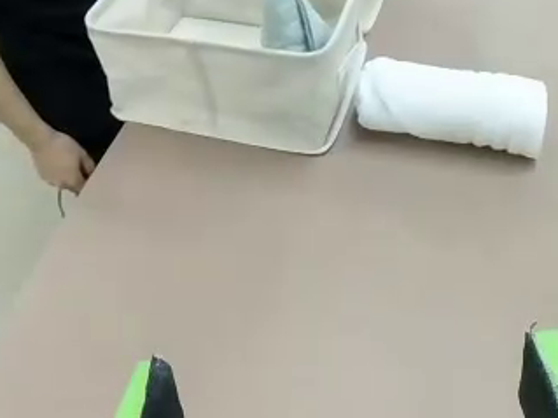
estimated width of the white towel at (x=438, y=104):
7.9cm
